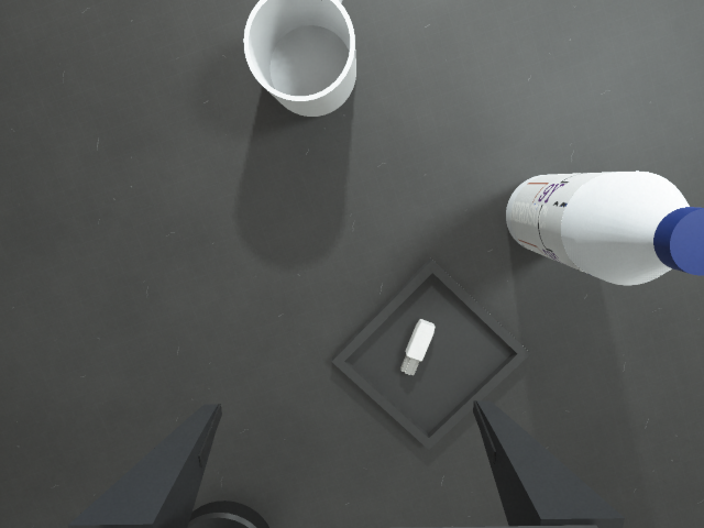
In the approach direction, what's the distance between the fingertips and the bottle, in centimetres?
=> 11.7 cm
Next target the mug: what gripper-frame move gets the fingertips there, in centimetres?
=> 3.5 cm left, then 12.1 cm up, then 29.7 cm forward
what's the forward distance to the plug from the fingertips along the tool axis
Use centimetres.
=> 24.0 cm
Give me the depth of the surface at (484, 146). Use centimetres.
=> 41.7 cm
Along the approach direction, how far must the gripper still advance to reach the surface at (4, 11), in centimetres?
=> 31.4 cm
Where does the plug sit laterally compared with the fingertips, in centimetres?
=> 5.8 cm right
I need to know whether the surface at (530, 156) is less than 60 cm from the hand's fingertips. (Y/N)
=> Y
